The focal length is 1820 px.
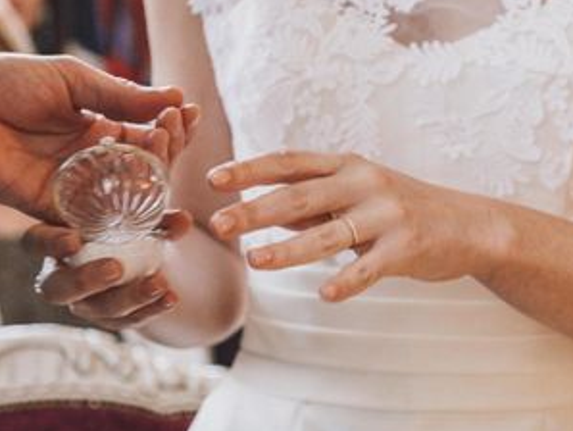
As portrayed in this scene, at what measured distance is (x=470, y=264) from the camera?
1433mm

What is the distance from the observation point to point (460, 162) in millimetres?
1721

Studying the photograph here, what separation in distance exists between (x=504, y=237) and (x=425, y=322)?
278 millimetres

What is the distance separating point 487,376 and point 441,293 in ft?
0.30

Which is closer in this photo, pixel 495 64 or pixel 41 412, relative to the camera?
pixel 495 64

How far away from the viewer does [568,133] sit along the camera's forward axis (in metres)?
1.69

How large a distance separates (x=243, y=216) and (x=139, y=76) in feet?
11.2

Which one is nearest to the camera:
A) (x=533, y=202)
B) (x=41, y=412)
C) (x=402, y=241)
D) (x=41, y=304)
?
(x=402, y=241)

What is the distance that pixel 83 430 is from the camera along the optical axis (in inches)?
83.0

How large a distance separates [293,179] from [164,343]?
557 millimetres

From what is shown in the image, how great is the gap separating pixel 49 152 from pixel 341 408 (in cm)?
37

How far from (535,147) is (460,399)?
246 mm

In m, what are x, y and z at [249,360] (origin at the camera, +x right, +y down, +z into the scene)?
(-0.04, 0.14, 1.81)

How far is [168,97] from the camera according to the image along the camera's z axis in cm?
161

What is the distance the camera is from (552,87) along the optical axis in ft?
5.58

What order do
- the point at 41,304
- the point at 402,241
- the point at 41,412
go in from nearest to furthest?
the point at 402,241
the point at 41,412
the point at 41,304

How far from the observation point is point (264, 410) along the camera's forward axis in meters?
1.75

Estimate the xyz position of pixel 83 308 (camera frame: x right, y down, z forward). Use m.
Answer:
(-0.18, 0.08, 1.60)

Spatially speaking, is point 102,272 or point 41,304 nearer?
point 102,272

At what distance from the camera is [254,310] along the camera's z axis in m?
1.81

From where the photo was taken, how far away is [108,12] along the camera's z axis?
4656 millimetres

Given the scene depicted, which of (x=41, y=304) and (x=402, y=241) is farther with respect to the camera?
(x=41, y=304)

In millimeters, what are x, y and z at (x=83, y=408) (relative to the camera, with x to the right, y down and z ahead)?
(-233, 222, 2109)
